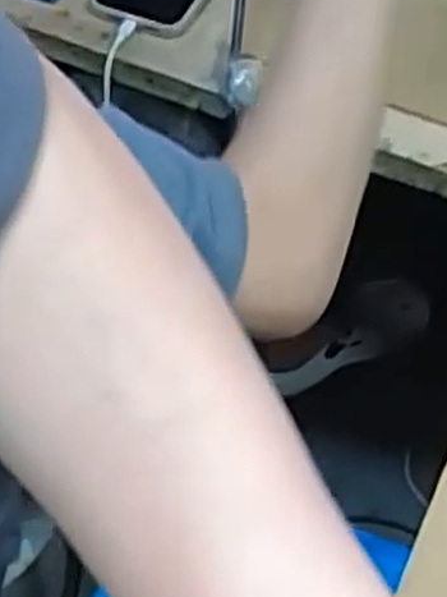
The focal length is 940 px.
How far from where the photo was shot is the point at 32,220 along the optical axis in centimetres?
22.6

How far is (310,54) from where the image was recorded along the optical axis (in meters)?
0.48

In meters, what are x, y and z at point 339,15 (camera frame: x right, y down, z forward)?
(0.058, -0.139, 0.487)

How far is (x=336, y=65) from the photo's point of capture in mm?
476

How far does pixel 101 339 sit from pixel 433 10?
607 millimetres

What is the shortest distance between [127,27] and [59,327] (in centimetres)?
59.7

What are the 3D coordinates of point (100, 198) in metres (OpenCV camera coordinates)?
(-0.030, -0.024, 0.236)

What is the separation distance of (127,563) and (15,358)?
55 mm

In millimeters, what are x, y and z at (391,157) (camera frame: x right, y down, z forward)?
(123, -101, 695)

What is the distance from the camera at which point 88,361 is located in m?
0.22

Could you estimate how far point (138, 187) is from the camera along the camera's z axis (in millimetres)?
246

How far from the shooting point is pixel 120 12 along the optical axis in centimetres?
77.1

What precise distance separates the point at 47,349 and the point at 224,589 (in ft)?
0.23

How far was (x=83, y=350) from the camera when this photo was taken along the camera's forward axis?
21.8 centimetres

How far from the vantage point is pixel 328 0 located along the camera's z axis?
0.49m

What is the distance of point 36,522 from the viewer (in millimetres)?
767
